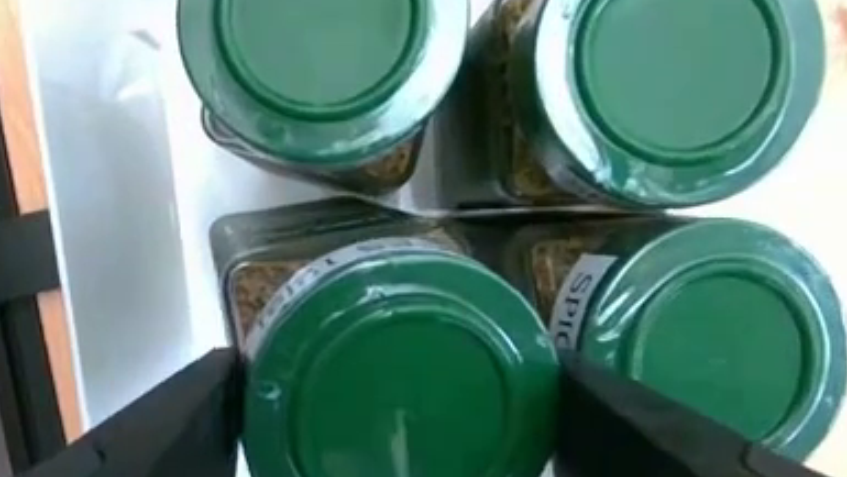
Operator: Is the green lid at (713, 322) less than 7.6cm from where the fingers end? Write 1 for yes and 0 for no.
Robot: 1
